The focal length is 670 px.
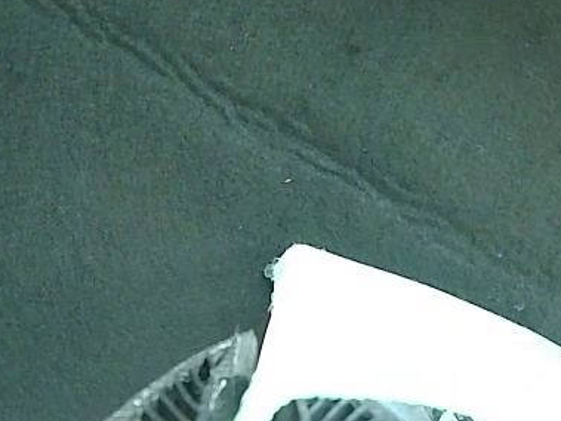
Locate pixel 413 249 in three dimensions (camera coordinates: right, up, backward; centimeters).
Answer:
(5.1, -1.5, -25.6)

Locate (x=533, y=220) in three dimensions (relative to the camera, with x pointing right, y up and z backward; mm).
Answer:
(97, -4, -253)

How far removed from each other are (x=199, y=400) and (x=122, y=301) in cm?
14.4

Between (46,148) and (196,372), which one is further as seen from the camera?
(46,148)

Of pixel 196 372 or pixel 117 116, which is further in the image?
pixel 117 116

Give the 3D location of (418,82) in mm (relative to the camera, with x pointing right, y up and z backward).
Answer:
(55, 51, -270)

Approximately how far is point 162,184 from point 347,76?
8.5 cm

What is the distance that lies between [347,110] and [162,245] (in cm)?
9.0

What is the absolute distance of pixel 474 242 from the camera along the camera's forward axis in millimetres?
255

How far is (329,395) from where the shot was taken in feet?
0.374

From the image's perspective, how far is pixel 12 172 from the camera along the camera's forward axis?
263 mm

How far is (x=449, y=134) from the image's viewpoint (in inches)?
10.41

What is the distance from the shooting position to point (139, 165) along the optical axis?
258 mm

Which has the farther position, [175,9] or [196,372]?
[175,9]

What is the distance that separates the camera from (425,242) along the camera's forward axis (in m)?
0.257

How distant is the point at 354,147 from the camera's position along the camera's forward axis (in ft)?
0.879

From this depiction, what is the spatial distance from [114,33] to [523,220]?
0.172 meters

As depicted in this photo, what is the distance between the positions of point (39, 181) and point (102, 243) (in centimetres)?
3.4

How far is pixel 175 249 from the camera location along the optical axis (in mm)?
252

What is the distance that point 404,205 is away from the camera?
262mm

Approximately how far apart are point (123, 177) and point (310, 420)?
169 millimetres
